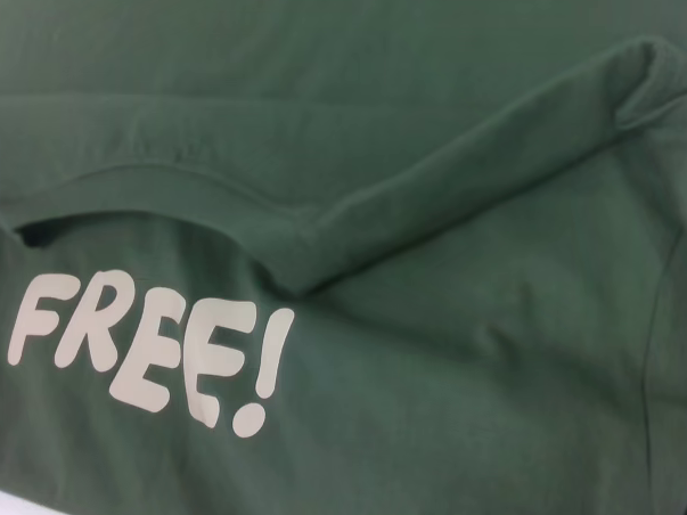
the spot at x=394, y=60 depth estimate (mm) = 306
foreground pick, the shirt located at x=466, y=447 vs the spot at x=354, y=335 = shirt located at x=466, y=447
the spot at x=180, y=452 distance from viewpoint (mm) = 278
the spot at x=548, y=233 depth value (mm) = 241
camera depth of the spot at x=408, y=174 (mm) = 249
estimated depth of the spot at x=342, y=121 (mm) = 305
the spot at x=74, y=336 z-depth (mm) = 329
